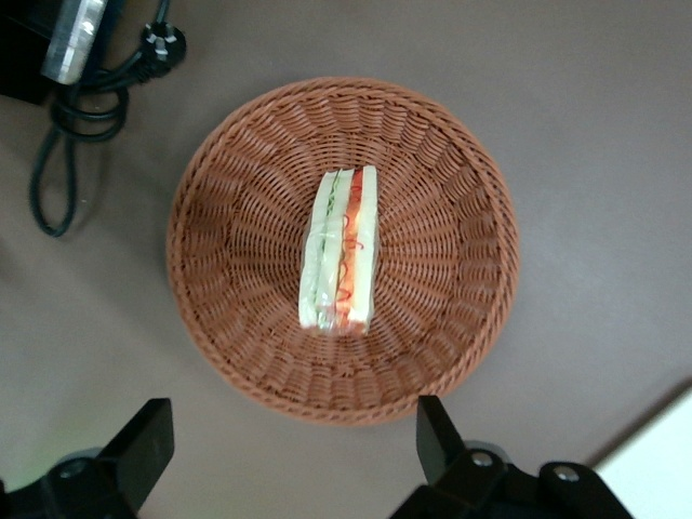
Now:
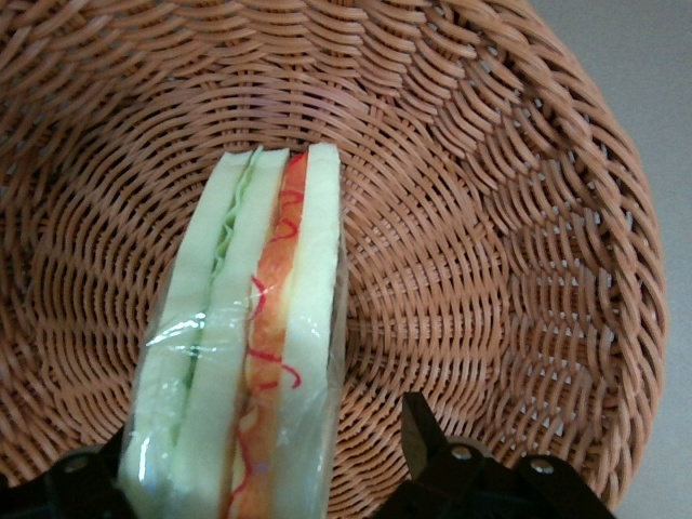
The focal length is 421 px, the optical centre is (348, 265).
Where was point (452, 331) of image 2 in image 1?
[432, 250]
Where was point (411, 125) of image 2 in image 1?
[406, 155]
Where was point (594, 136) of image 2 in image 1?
[477, 157]
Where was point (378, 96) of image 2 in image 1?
[390, 143]
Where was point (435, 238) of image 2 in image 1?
[420, 206]
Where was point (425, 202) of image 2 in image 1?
[415, 189]
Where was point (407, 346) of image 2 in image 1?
[410, 258]
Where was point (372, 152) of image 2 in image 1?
[389, 168]
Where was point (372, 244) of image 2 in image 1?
[391, 210]
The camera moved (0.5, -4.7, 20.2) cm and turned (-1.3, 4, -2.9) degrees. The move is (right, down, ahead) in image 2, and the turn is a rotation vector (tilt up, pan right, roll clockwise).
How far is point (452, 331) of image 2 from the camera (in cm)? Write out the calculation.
In image 1: (432, 250)
Lens distortion: small
Corrected for the turn = (432, 250) rotated by (1.3, -4, 2.9) degrees = (403, 244)
Parallax in y = 244 − 331 = -87 px
Pixels from centre = 244 − 265 = -21 px
Depth = (focal length × move down − pixels from centre × move ahead) / parallax = (421 × (-4.7) − (-21) × 20.2) / (-87) = (-1978.7 − (-424.2)) / (-87) = -1554.5 / (-87) = 17.9 cm
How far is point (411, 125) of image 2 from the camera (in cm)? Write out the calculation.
In image 1: (406, 155)
Lens distortion: small
Corrected for the turn = (406, 155) rotated by (1.3, -4, 2.9) degrees = (382, 148)
Parallax in x = 382 − 411 = -29 px
Pixels from centre = 382 − 348 = 34 px
Depth = (focal length × move right − pixels from centre × move ahead) / parallax = (421 × 0.5 − 34 × 20.2) / (-29) = (210.5 − 686.8) / (-29) = -476.3 / (-29) = 16.4 cm
